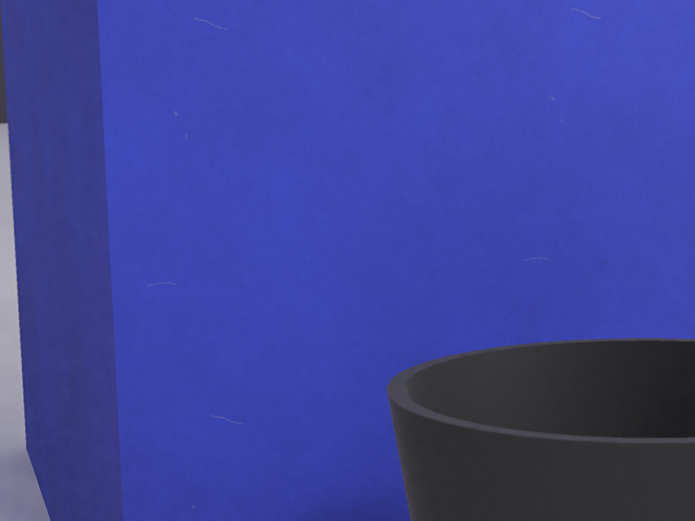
> If I'm looking through this camera, how far away is the spot at pixel (x=582, y=322)?
about 35.0 cm
> In this picture, how far from the camera is the spot at pixel (x=160, y=255)?
about 32.5 cm
> Please report the distance between the lens and the spot at pixel (x=417, y=300).
about 34.0 cm
> Are the camera and the spot at pixel (x=0, y=89) separated by more than 300 cm? (yes/no)
yes
> If you stretched a string from the spot at pixel (x=275, y=270) straight to the spot at pixel (x=390, y=97), how long would it be?
about 4.2 cm
> What is the distance between the camera and the spot at pixel (x=390, y=97)?
about 33.4 cm
> Estimate depth: the spot at pixel (x=275, y=270).
about 33.2 cm
> Give me the range from the camera to the spot at pixel (x=290, y=345).
about 33.4 cm
